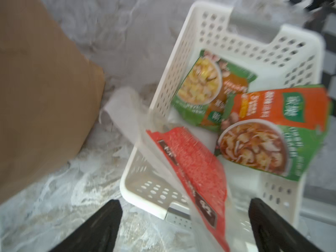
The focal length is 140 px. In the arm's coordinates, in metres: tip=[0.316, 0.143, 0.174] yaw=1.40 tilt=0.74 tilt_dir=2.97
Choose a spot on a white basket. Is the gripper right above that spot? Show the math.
White basket: pixel (226, 35)
Going straight down, the gripper lands at: (186, 183)
Offset right in the image ≈ 0.073 m
Offset up in the image ≈ 0.242 m
Image right, in the arm's axes = (cos(yaw), sin(yaw)) = (cos(1.40), sin(1.40)) = (0.170, 0.985)
Image up, in the arm's axes = (-sin(yaw), cos(yaw)) = (-0.985, 0.170)
Move = offset right * image right + offset up * image up = 0.073 * (0.170, 0.985) + 0.242 * (-0.985, 0.170) = (-0.226, 0.113) m
New position = tip + move = (0.316, 0.143) + (-0.226, 0.113) = (0.090, 0.256) m
Length of the move = sqrt((-0.226)^2 + 0.113^2) = 0.253 m
Lined up (within 0.02 m)? 0.253 >= 0.02, so no
